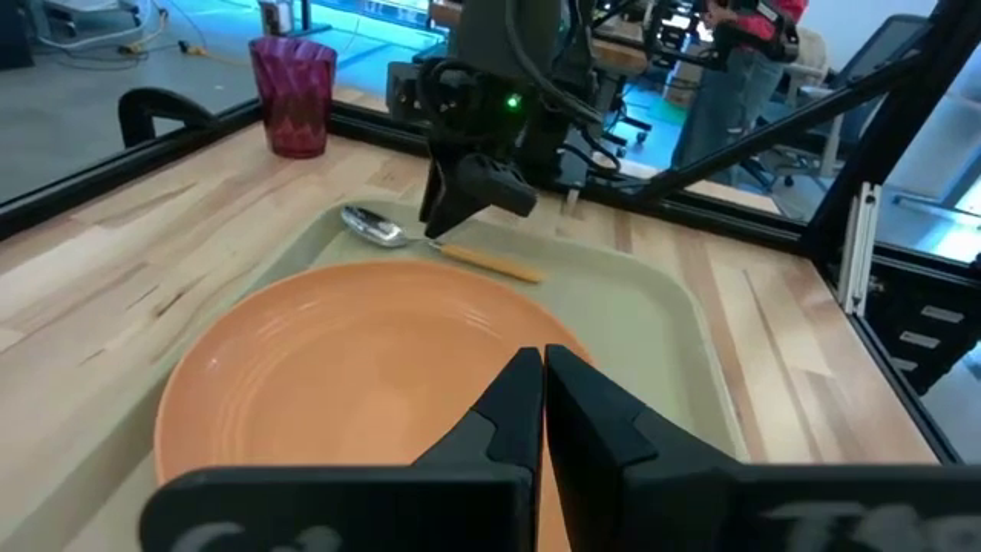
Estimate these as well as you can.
Should the camera swing right or left to bring the dark red cup toward the centre of the view?
left
Sharing only one half of the picture, right or left, which half would mostly show the dark red cup?
left
